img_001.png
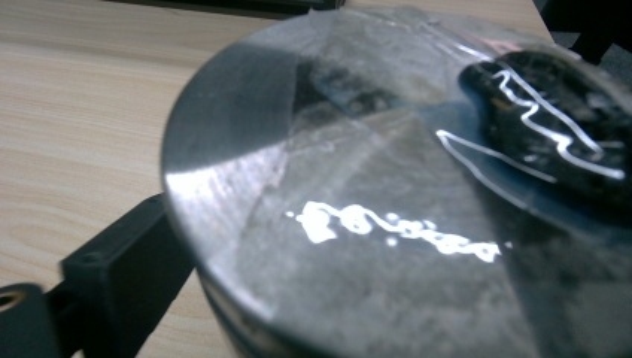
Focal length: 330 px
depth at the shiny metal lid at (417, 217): 1.0 inches
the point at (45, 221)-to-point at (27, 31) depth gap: 4.8 inches
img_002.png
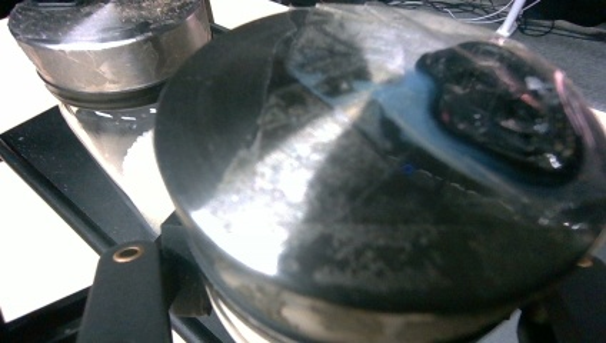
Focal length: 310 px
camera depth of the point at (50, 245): 6.9 inches
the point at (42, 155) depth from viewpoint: 8.8 inches
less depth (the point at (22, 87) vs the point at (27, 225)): the point at (27, 225)
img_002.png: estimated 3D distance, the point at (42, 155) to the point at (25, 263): 3.6 inches
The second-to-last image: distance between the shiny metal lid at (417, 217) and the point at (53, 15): 15.8 inches
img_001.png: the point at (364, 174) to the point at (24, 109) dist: 10.6 inches
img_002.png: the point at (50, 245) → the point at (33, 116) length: 5.7 inches
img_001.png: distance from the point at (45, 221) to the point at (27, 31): 8.8 inches
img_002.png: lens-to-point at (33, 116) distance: 10.1 inches
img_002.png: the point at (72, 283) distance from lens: 6.3 inches
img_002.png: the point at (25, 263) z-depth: 6.6 inches
